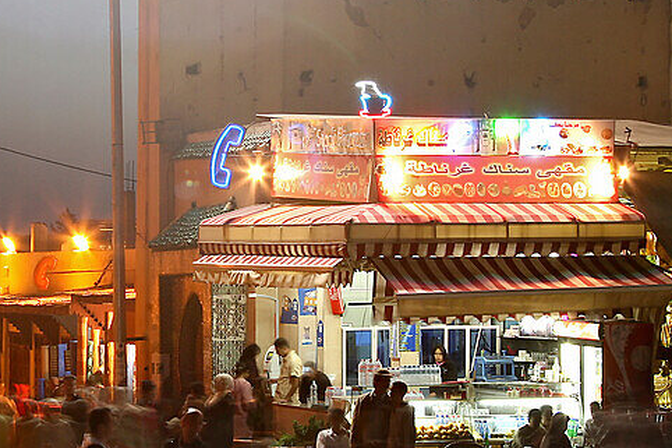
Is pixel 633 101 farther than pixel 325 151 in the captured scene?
Yes

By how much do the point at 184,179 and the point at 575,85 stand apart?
8457 millimetres

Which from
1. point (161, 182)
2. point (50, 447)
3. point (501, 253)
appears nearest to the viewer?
point (50, 447)

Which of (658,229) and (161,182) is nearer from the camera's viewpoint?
(658,229)

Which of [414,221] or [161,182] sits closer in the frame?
[414,221]

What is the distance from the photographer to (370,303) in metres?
20.0

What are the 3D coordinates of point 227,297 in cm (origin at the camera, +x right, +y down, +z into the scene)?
(-190, 130, 2504)

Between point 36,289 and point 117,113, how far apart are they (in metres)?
16.4

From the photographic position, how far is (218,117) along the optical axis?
90.4ft

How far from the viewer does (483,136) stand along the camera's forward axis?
17.9 metres

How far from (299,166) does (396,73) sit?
1115 cm

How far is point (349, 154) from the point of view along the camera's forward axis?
17410 millimetres

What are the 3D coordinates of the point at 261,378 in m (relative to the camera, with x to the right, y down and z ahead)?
(-1.09, 2.26, 20.81)

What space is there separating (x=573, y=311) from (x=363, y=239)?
8.34ft

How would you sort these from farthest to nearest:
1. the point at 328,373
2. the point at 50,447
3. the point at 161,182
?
the point at 161,182
the point at 328,373
the point at 50,447

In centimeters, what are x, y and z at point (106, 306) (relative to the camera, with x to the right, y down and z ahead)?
(-446, 160, 2753)

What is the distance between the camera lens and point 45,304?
2700 cm

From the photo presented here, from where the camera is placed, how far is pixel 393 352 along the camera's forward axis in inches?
829

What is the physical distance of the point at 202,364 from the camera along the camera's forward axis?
85.3 feet

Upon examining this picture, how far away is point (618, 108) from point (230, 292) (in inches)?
395

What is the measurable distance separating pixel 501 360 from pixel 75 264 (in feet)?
54.9

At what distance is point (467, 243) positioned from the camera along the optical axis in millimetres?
16965

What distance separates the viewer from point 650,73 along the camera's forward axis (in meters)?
30.4
